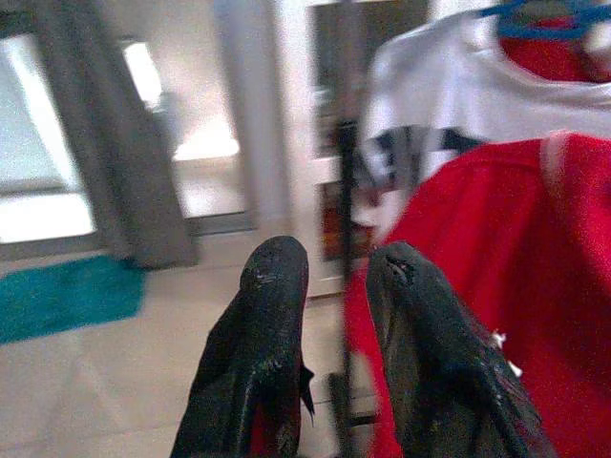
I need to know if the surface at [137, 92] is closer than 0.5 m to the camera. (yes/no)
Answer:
No
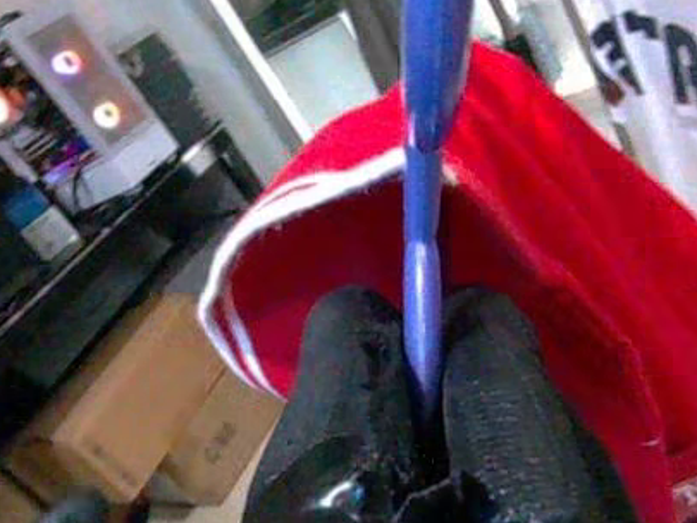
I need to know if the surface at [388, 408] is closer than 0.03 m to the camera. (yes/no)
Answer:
No
